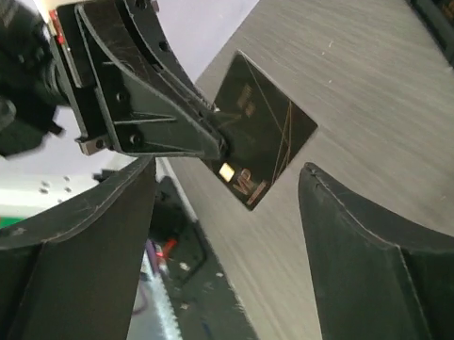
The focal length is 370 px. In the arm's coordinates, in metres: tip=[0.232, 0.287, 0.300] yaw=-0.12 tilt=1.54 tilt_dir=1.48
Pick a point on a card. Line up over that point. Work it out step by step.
Card: at (265, 129)
Spot straight below the gripper: (433, 293)
Gap right in the picture ≈ 0.000 m
Gap up in the picture ≈ 0.036 m
Picture right, in the arm's axes = (cos(yaw), sin(yaw)) = (cos(-0.12), sin(-0.12)) = (0.993, -0.120)
Picture up, in the arm's axes = (-sin(yaw), cos(yaw)) = (0.120, 0.993)
Move = gap right · picture right + gap up · picture up = 0.000 · (0.993, -0.120) + 0.036 · (0.120, 0.993) = (0.004, 0.036) m
Target = tip + move = (0.232, 0.287) + (0.004, 0.036) = (0.236, 0.323) m
Length of the move = √(0.004² + 0.036²) = 0.036 m
Lined up before the move (within 0.02 m)? 0.036 ≥ 0.02, so no
